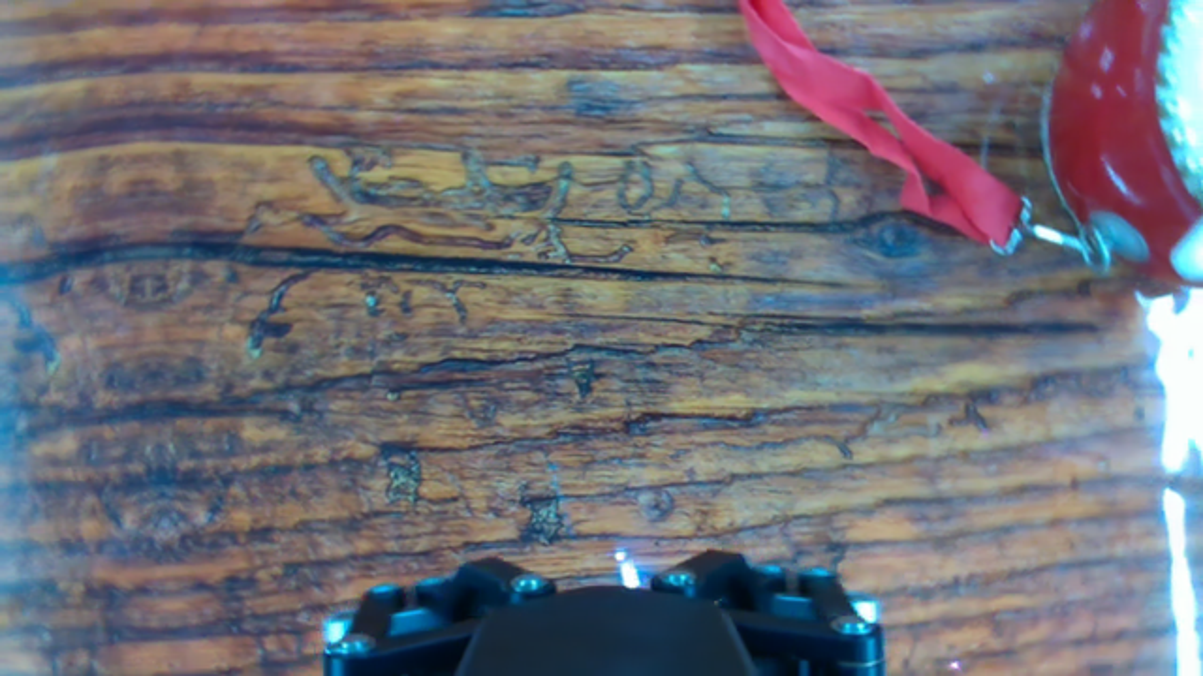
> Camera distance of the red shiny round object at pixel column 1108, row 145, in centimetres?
37.2
